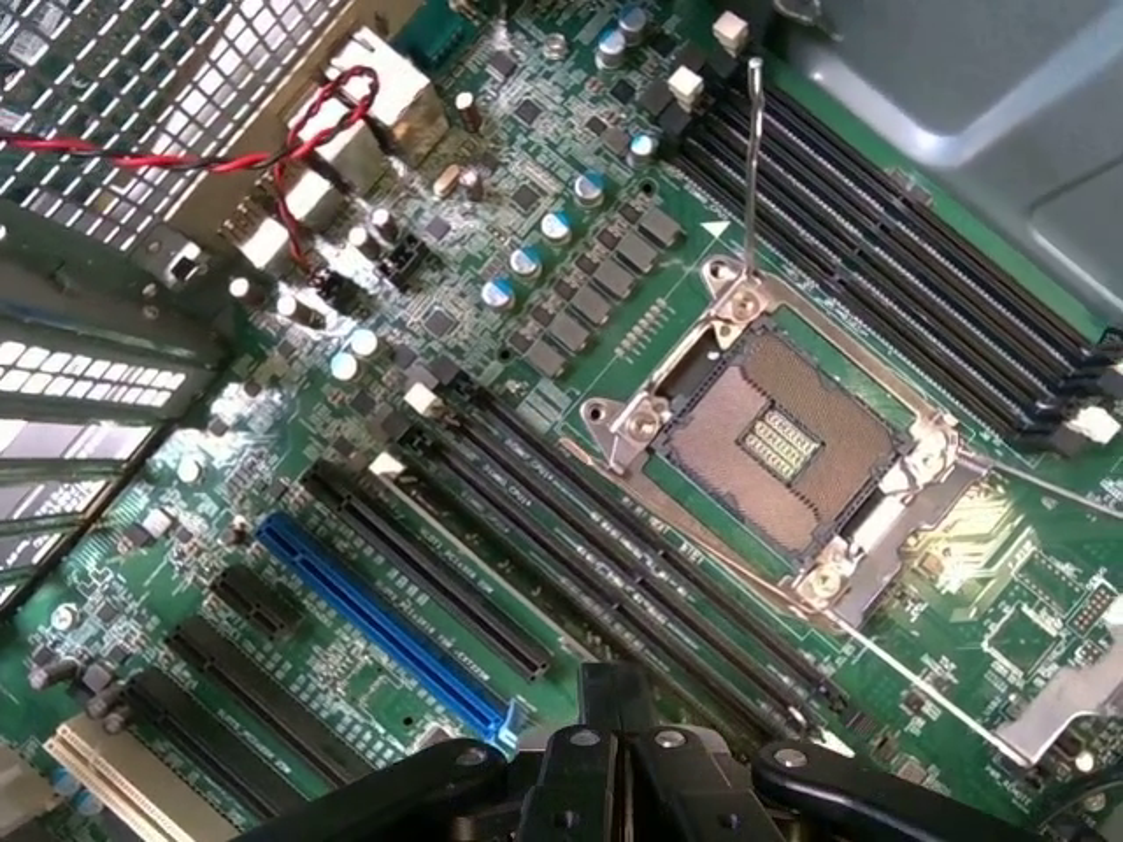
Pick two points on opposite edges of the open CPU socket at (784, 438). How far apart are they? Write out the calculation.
Real size ≈ 7.5 cm
Edges: (702, 541), (859, 345)
Size in the image = √((859 - 702)² + (541 - 345)²) = 251 px
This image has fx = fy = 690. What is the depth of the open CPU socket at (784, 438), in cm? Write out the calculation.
Distance = focal length · real size / size in the image = 690 · 7.5 / 251 = 20.6 cm
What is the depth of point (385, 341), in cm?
20.7
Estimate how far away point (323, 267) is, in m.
0.190
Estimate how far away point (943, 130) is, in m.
0.194
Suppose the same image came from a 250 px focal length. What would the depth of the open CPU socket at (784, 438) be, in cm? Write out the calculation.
Distance = focal length · real size / size in the image = 250 · 7.5 / 251 = 7.5 cm
